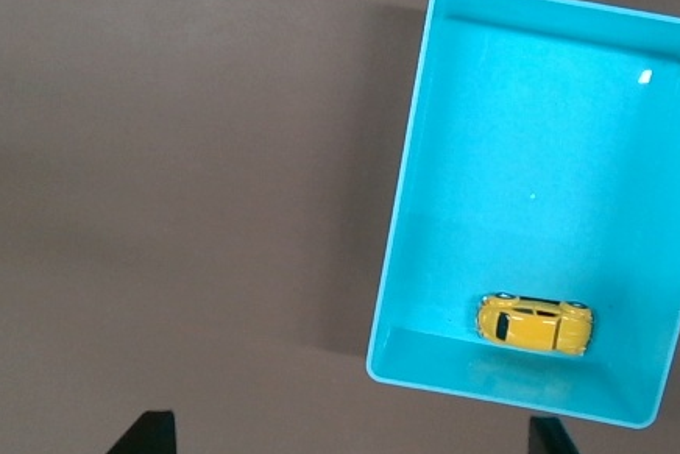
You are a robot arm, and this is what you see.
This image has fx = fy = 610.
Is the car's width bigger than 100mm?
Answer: No
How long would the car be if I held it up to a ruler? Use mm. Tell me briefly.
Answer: It's about 103mm long.
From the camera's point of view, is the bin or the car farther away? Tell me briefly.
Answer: I'd go with the car.
